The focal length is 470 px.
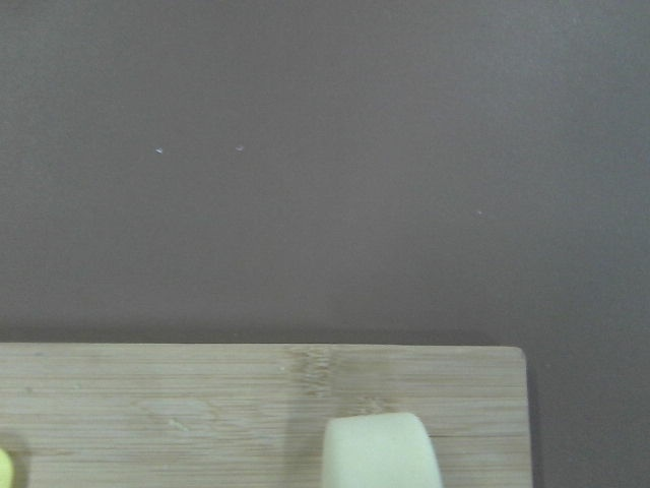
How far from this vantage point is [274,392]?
0.596 feet

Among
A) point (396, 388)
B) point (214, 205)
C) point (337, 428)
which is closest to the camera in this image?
point (337, 428)

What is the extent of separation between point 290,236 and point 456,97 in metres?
0.107

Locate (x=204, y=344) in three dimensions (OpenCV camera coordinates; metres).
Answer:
(-0.048, 0.038, 0.186)

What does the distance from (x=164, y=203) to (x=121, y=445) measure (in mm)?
100

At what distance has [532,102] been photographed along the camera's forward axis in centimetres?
23.4

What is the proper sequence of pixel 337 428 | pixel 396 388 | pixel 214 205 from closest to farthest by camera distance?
pixel 337 428 < pixel 396 388 < pixel 214 205

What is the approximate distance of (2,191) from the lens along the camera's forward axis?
0.683ft

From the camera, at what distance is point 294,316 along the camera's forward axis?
0.207m

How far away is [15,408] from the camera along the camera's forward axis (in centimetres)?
17.3

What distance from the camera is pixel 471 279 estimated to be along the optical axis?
21.5cm

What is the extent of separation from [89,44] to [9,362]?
5.81 inches

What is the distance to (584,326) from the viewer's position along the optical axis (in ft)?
0.706

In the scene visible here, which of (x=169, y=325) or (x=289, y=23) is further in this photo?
(x=289, y=23)

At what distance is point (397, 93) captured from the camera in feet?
0.754

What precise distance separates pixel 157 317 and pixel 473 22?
0.210 metres

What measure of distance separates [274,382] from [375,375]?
0.039 meters

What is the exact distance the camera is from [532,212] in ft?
0.732

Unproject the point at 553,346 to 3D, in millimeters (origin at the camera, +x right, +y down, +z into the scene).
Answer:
(102, 45, 212)

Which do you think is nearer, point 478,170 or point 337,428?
point 337,428

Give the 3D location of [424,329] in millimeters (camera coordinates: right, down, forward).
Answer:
(44, 37, 209)

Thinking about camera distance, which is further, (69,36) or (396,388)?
(69,36)

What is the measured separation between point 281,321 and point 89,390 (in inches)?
3.07
